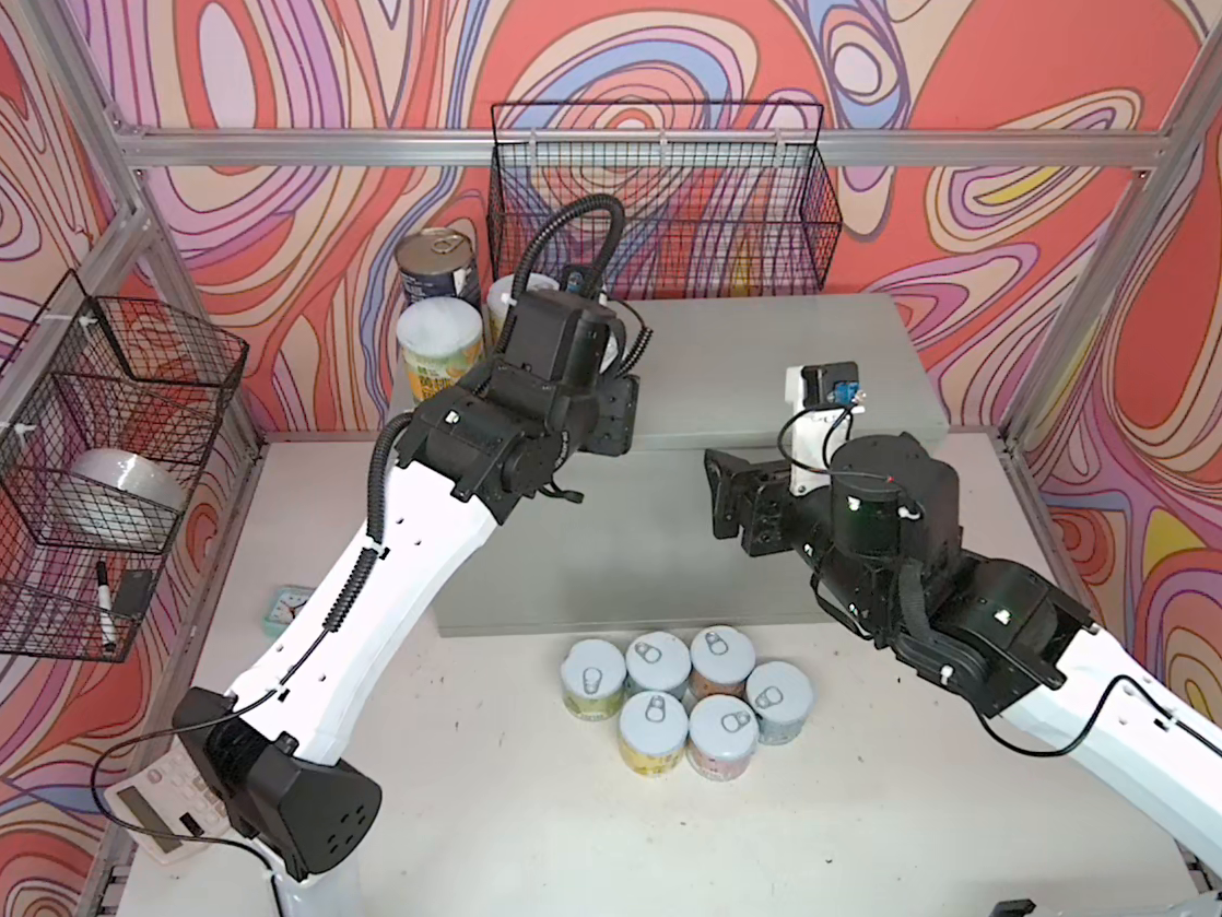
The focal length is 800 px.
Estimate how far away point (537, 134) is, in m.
0.91
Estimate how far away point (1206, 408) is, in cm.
88.8
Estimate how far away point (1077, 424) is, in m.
1.14
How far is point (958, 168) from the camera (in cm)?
98.1
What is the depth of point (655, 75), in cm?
89.2
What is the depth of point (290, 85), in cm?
88.7
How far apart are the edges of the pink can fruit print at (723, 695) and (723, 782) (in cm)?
9.1
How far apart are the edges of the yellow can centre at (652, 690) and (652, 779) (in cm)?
9.7
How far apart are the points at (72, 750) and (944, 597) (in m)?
0.88
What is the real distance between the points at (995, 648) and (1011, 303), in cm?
84.5
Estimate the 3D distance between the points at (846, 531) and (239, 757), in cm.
40.0
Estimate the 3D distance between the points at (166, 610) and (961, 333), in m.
1.15
